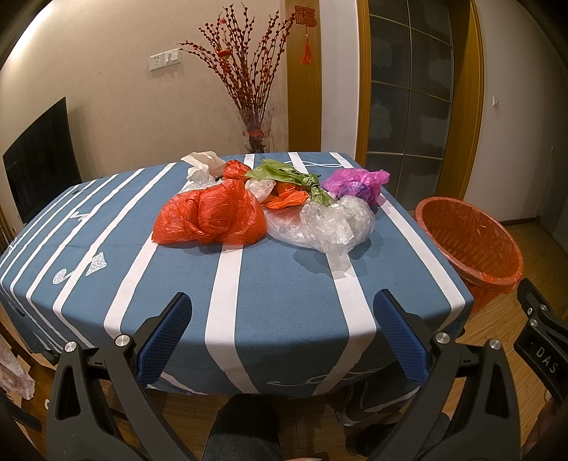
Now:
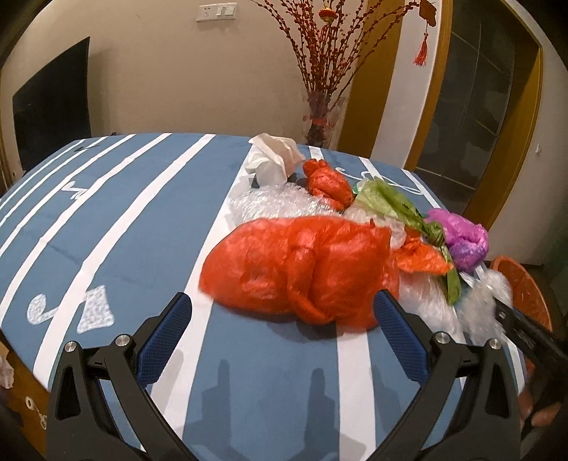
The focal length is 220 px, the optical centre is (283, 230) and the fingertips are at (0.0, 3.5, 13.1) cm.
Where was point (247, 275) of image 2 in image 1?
[169, 222]
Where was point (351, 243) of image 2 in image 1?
[212, 191]
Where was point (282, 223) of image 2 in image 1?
[186, 194]
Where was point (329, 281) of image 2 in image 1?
[201, 212]
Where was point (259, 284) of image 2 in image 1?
[174, 226]
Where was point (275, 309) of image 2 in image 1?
[185, 238]
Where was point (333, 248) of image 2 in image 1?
[203, 195]
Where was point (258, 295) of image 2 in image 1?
[175, 231]
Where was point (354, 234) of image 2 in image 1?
[218, 187]
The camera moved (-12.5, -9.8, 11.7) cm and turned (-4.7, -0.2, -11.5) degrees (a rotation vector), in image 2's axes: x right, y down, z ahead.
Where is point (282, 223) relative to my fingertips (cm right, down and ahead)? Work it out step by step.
In image 1: (186, 194)
Lens distortion: too large to triangulate
Depth ≈ 17.1 cm
Right of the camera = (x − centre x) × depth / focal length = (282 − 283) × 17.1 / 220 = -0.1 cm
Down from the camera = (y − centre y) × depth / focal length = (223 − 230) × 17.1 / 220 = -0.5 cm
Offset = (right, down, depth) − fingertips = (-0.1, -0.5, 17.1) − (0.0, 3.5, 13.1) = (-0.1, -4.0, 4.0) cm
Between the fingers? no
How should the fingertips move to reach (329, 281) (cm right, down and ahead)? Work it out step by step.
In image 1: (201, 212)
Lens distortion: too large to triangulate
Depth ≈ 14.3 cm
Right of the camera = (x − centre x) × depth / focal length = (329 − 283) × 14.3 / 220 = 3.0 cm
Down from the camera = (y − centre y) × depth / focal length = (281 − 230) × 14.3 / 220 = 3.3 cm
Offset = (right, down, depth) − fingertips = (3.0, 3.3, 14.3) − (0.0, 3.5, 13.1) = (3.0, -0.2, 1.2) cm
Between the fingers? maybe
